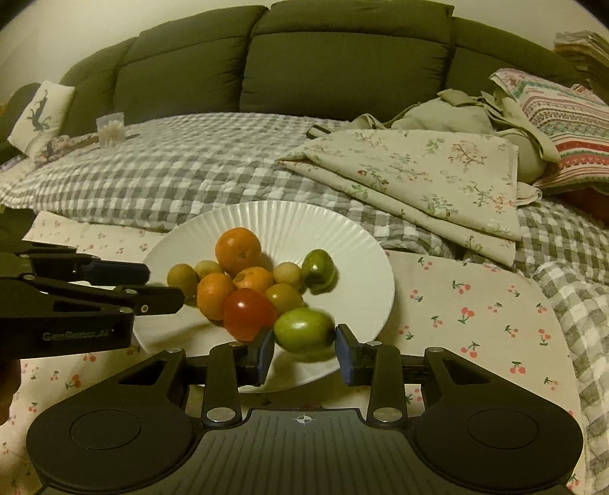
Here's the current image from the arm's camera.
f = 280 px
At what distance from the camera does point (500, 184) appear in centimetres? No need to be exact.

approx. 30cm

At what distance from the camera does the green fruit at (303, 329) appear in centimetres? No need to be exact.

approx. 13cm

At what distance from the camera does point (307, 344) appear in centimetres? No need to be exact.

approx. 13cm

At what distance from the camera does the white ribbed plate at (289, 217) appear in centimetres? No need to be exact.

approx. 29cm

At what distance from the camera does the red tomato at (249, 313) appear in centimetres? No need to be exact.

approx. 18cm

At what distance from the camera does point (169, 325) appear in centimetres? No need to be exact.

approx. 19cm

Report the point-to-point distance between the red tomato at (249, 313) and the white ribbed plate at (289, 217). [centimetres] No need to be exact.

approx. 14cm

